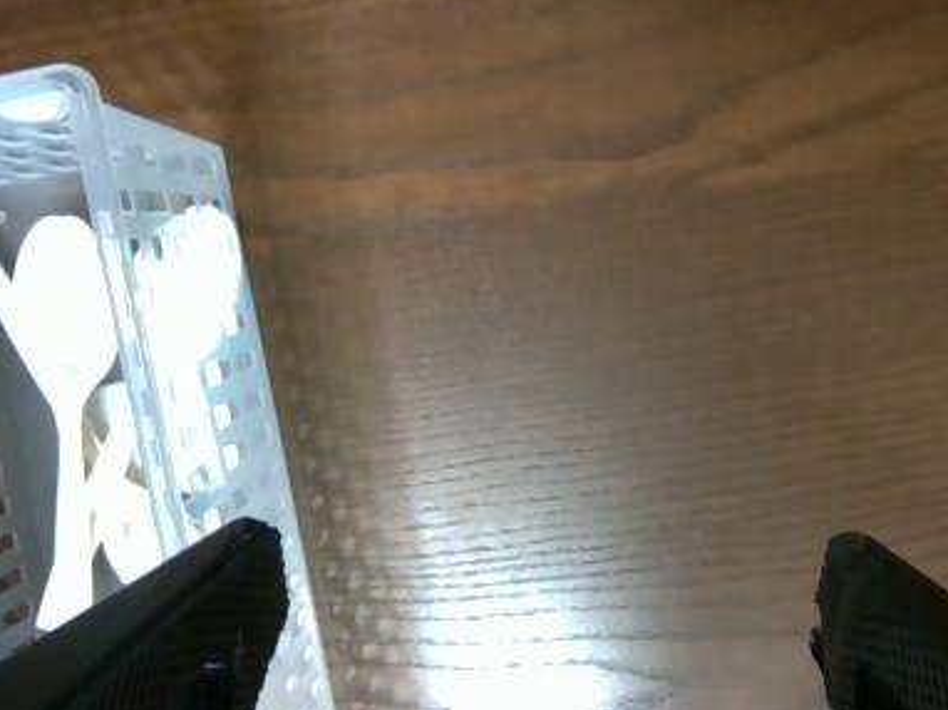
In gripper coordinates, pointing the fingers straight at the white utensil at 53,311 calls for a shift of 172 mm to the left and 49 mm down.
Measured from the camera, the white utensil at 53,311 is 277 mm away.
